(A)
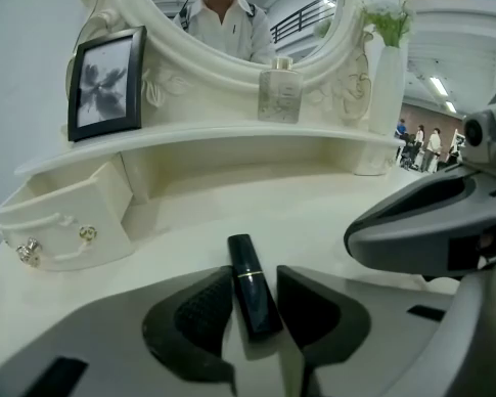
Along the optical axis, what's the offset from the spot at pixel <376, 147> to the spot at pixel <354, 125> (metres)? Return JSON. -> {"result_m": 0.086}
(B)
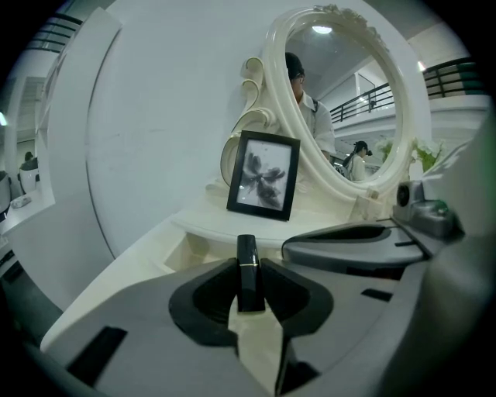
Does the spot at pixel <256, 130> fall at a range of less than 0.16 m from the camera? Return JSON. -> {"result": false}
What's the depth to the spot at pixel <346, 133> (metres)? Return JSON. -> {"result_m": 2.911}
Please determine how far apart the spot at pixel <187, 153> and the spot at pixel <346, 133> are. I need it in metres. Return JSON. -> {"result_m": 4.821}
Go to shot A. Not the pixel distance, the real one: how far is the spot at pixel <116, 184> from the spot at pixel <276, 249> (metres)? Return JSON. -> {"result_m": 0.176}
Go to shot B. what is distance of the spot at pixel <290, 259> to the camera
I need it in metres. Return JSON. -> {"result_m": 0.094}
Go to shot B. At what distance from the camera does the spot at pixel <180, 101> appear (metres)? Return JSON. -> {"result_m": 0.243}
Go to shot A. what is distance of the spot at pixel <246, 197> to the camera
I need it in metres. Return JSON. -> {"result_m": 0.215}
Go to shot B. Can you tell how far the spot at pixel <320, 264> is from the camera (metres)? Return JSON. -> {"result_m": 0.071}
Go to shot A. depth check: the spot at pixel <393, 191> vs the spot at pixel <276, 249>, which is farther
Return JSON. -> {"result": "spot at pixel <393, 191>"}
